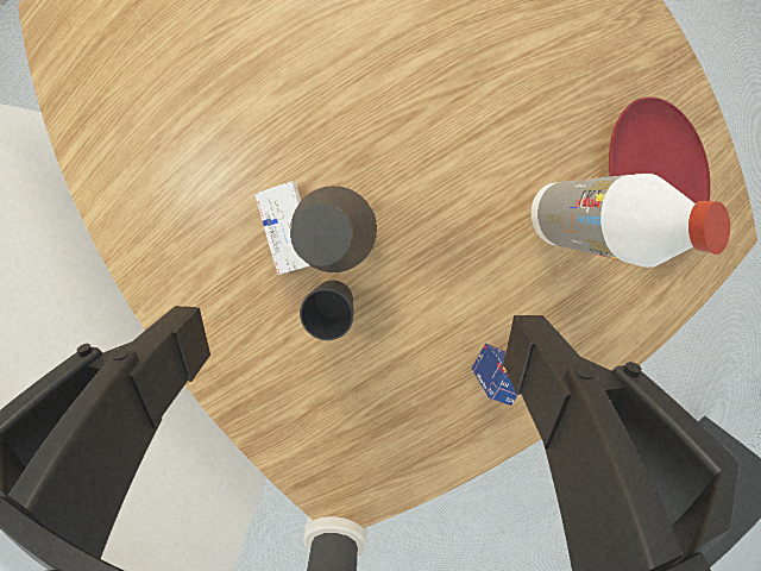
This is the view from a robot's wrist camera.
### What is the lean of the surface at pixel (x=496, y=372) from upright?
1°.

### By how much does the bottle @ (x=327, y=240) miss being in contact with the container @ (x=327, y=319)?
2.6 cm.

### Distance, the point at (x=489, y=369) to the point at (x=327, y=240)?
22.8 cm.

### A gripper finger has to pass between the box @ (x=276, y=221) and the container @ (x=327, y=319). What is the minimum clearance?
1.9 cm.

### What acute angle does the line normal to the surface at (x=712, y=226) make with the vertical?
0°.

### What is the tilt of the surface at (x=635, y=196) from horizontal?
64°.

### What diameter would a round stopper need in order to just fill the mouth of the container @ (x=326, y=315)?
4.2 cm.

